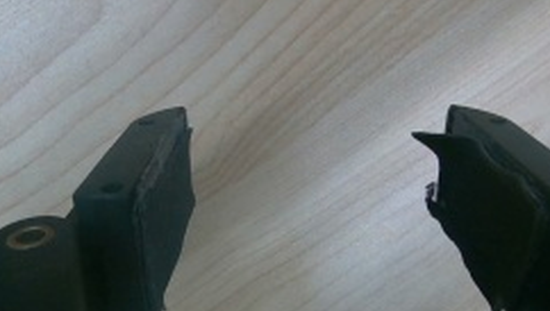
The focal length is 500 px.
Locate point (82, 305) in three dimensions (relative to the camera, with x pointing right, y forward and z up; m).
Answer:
(-0.025, 0.064, -0.019)

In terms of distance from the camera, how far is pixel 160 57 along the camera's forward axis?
17.2 cm

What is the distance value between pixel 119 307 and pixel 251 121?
0.327 feet

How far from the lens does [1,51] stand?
168 mm

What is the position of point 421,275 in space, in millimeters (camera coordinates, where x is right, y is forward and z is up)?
(53, 178, -44)

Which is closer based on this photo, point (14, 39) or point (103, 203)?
point (103, 203)

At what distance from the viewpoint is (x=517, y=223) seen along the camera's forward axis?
83mm

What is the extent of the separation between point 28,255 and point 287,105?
115 millimetres

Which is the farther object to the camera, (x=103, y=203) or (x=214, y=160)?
(x=214, y=160)

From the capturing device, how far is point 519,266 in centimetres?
8.2

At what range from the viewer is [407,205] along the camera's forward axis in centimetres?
17.8

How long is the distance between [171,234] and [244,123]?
0.269ft

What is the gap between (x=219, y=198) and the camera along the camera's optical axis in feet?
0.568

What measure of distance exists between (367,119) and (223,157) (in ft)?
0.174

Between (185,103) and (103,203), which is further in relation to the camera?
(185,103)

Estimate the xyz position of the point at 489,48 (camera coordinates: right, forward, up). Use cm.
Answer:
(8.0, 18.1, 4.0)

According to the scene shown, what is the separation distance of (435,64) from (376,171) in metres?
0.045

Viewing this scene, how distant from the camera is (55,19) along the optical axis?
0.170 metres

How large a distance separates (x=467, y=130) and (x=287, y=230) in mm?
86

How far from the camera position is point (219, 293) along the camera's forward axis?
173 mm

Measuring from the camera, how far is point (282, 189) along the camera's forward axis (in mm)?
175
